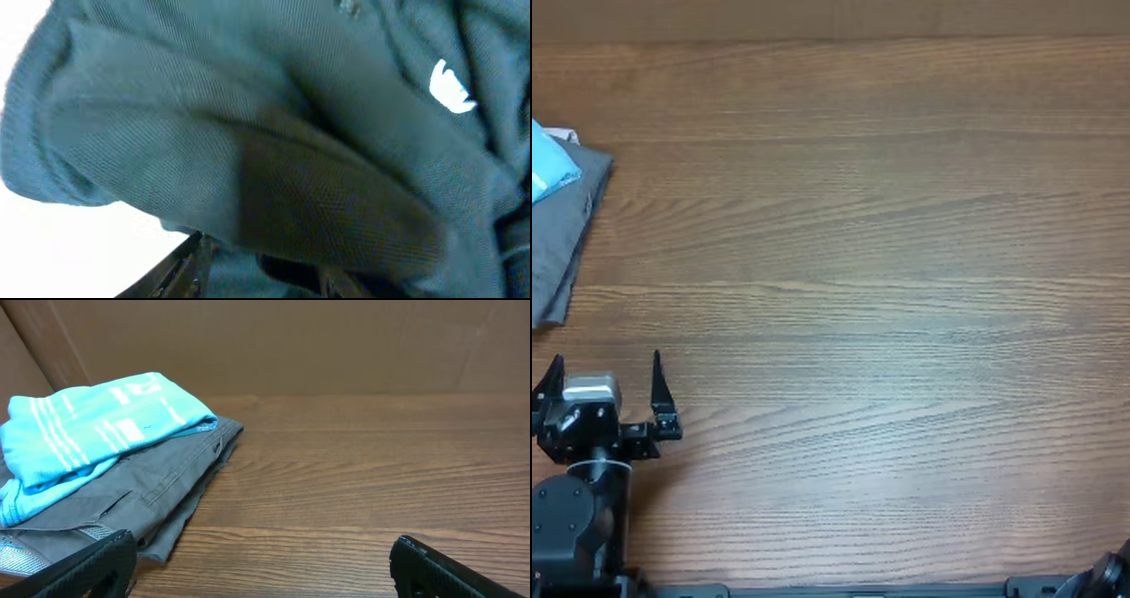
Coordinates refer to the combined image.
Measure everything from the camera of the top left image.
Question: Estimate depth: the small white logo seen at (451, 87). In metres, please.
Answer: 0.099 m

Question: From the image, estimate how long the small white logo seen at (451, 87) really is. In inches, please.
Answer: 0.8 in

